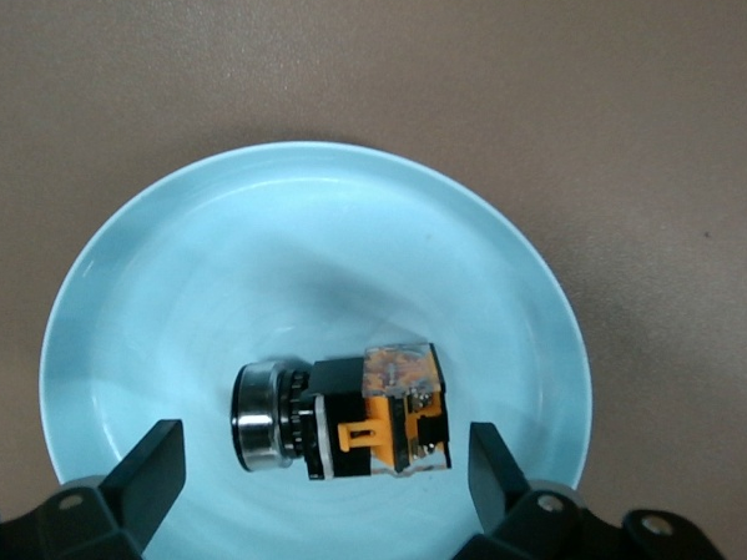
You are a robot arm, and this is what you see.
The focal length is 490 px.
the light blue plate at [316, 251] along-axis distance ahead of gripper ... 0.7 centimeters
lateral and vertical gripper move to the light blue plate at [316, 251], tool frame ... 0.4 centimeters to the left, then 6.7 centimeters up
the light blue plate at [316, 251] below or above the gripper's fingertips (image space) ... above
